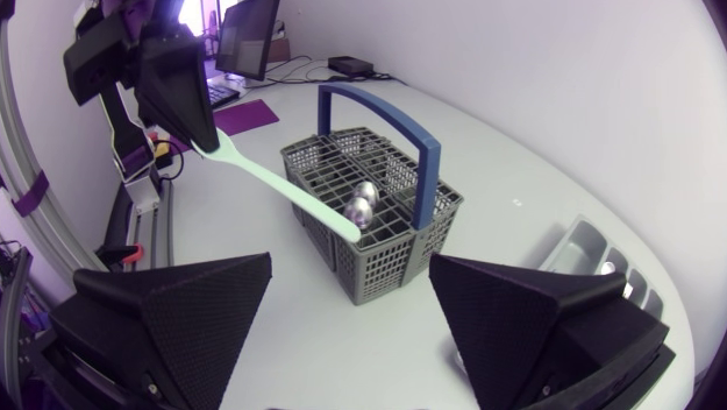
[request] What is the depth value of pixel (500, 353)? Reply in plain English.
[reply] The z-distance from the camera to pixel (500, 353) is 5.7 cm.
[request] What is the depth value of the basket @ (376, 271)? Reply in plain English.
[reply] The z-distance from the camera to the basket @ (376, 271) is 27.1 cm.
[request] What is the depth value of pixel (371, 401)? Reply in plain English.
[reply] The z-distance from the camera to pixel (371, 401) is 22.8 cm.
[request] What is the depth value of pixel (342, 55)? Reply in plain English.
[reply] The z-distance from the camera to pixel (342, 55) is 134.2 cm.
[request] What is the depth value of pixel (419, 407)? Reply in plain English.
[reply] The z-distance from the camera to pixel (419, 407) is 22.1 cm.
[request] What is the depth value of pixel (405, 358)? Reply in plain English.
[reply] The z-distance from the camera to pixel (405, 358) is 26.8 cm.
